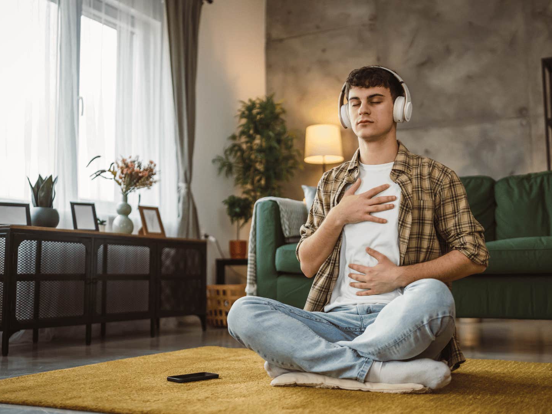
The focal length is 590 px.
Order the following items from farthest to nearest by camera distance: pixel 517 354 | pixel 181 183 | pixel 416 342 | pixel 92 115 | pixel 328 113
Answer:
pixel 328 113 → pixel 181 183 → pixel 92 115 → pixel 517 354 → pixel 416 342

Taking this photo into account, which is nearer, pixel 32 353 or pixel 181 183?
pixel 32 353

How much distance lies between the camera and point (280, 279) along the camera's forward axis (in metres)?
3.04

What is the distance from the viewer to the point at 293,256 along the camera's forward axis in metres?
2.97

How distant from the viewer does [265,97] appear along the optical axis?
5574 mm

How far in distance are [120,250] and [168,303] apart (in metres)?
0.47

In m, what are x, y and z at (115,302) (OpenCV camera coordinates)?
(-0.85, 0.51, 3.17)

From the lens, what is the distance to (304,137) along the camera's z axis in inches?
213

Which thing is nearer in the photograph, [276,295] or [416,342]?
[416,342]

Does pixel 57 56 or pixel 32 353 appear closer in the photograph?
pixel 32 353

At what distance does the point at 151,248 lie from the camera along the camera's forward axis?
3.44 meters

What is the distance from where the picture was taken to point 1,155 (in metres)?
3.08

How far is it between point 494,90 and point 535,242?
94.3 inches

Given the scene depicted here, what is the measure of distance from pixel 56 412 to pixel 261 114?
381 cm

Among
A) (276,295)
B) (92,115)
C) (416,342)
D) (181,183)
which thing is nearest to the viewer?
(416,342)

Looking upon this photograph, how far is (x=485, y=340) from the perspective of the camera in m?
3.05

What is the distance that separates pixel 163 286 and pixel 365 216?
2278 mm

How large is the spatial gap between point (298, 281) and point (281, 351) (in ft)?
5.16

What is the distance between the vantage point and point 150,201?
13.4ft

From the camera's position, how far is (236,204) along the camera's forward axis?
15.6 ft

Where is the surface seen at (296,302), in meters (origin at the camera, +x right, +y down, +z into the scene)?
(0.10, 0.48, 2.97)

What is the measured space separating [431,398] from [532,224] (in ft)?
6.96

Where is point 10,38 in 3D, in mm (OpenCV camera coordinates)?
(-1392, -885, 3154)
